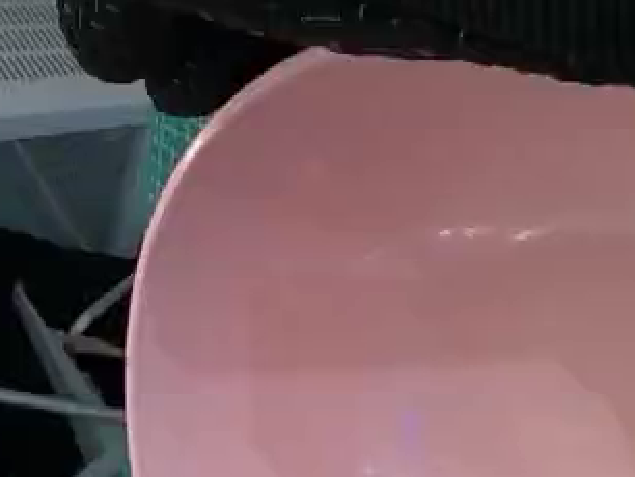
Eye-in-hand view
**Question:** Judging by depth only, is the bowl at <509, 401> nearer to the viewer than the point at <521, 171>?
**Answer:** no

